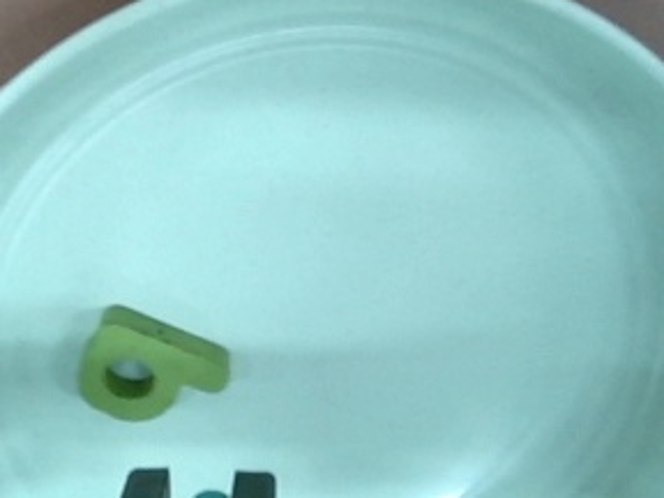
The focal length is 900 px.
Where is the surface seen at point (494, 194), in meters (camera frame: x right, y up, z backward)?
(0.036, 0.012, -0.203)

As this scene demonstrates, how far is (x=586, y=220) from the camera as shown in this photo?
0.208 meters

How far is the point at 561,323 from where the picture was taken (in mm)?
221

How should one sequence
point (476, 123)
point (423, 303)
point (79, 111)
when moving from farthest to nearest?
point (423, 303) > point (476, 123) > point (79, 111)

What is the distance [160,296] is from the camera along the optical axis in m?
0.200

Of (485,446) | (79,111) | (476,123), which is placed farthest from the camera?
(485,446)

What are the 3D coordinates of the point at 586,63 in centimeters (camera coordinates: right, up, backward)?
(5.0, 3.7, -17.9)

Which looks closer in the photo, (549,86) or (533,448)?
(549,86)

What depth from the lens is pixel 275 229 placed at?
199 millimetres

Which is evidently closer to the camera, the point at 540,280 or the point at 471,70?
the point at 471,70

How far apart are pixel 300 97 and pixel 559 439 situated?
0.114m

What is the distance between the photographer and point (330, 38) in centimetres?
17.6

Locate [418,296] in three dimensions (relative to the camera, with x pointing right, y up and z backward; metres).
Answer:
(0.020, -0.011, -0.212)

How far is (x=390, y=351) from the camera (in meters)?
0.218

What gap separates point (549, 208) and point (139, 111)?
0.094m

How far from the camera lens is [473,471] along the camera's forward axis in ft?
0.778

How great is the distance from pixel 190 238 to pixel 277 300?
0.026 meters

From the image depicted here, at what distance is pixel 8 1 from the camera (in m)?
0.172

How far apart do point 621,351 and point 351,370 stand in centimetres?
6.6

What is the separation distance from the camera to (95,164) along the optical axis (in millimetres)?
181

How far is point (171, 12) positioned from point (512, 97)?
0.075 metres
